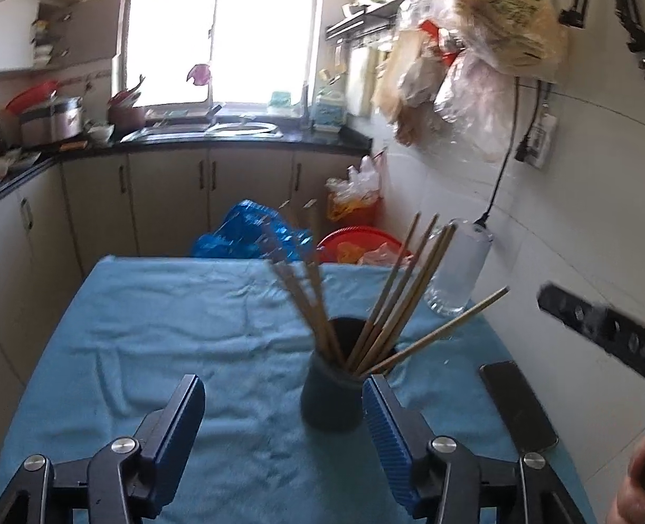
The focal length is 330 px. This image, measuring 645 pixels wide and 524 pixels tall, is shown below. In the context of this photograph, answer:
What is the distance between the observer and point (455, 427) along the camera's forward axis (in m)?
0.336

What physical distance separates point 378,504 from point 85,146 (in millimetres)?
1618

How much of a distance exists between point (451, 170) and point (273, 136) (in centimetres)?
83.9

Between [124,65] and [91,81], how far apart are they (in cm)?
21.7

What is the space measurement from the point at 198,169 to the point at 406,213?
87.6 centimetres

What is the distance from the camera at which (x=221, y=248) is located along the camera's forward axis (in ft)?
2.729

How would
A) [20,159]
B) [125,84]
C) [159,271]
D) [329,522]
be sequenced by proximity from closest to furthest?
1. [329,522]
2. [159,271]
3. [20,159]
4. [125,84]

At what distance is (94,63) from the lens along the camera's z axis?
127.6cm

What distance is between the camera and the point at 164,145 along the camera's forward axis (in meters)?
1.213

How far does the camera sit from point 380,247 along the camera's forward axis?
1.014 m

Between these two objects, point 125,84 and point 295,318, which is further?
point 125,84

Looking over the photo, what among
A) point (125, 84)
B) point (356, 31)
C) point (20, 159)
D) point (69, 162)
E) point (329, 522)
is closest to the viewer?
point (329, 522)

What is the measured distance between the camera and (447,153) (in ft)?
2.842

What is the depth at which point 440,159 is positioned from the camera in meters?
0.907

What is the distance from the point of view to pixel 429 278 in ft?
0.955

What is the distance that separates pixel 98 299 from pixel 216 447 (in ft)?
1.019

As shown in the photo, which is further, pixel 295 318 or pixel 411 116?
pixel 411 116

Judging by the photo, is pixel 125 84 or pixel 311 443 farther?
pixel 125 84

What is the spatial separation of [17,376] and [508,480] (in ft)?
4.596

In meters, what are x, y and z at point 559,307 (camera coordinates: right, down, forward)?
(0.148, 0.023, 0.160)

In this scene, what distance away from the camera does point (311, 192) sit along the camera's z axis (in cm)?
146.9

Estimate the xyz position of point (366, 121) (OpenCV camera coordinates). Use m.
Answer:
(0.224, -0.678, 1.458)

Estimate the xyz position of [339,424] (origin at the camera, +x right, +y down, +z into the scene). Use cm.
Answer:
(2.1, 16.5, 30.3)
